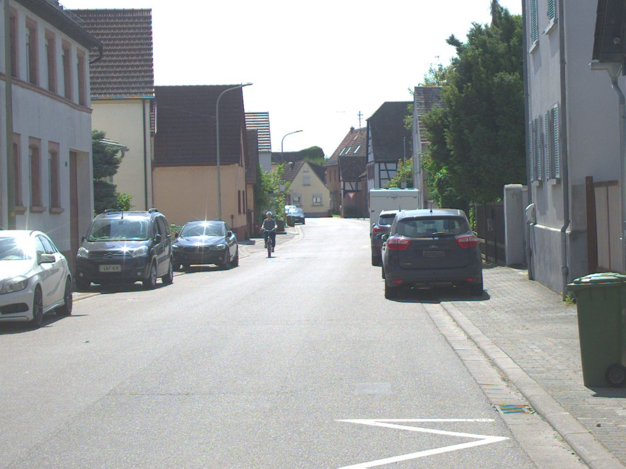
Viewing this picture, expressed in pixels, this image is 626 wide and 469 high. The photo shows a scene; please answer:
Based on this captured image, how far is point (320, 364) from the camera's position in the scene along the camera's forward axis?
14.5 meters

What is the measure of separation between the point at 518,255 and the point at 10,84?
12.9 metres

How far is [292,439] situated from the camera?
31.6 ft

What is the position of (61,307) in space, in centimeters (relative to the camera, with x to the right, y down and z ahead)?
(-392, 114, 2192)

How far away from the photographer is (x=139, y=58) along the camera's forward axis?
2389 inches

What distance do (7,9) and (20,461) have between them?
22008 millimetres

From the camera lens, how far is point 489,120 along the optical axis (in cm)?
3841

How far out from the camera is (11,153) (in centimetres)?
2962

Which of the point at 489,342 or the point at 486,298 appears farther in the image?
the point at 486,298

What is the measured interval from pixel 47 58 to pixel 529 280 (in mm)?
12659

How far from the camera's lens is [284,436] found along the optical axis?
9773 millimetres

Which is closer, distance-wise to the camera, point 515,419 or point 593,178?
point 515,419

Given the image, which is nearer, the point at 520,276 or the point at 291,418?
the point at 291,418

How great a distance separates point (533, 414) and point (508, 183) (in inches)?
1083

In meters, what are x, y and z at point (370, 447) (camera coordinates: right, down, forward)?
(0.38, 1.39, 9.19)

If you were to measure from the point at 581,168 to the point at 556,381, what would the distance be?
9.65 metres

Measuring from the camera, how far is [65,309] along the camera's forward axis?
73.4ft

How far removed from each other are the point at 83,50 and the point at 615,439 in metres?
29.6

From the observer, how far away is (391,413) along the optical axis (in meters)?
10.9

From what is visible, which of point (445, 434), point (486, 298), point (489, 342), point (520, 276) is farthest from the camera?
point (520, 276)

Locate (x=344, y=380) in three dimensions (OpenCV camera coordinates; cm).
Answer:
(29, 135, 1302)

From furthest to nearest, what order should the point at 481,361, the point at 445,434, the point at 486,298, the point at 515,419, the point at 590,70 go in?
the point at 486,298
the point at 590,70
the point at 481,361
the point at 515,419
the point at 445,434

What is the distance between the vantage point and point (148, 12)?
6255cm
